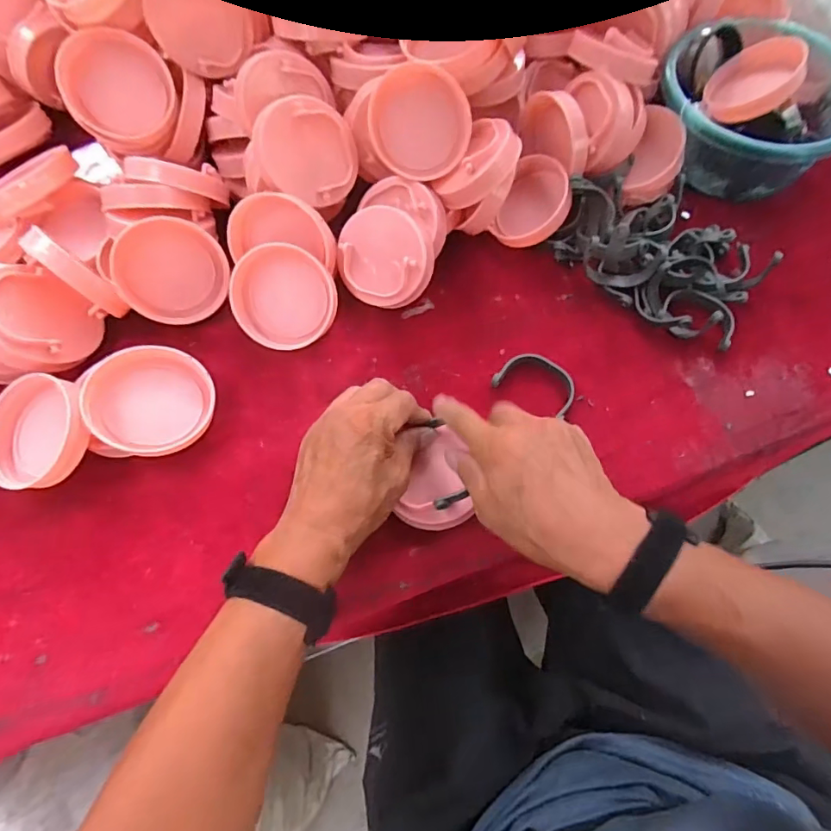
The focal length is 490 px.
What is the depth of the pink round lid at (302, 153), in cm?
45.4
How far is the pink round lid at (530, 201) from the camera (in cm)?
50.6
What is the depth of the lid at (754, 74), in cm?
52.0
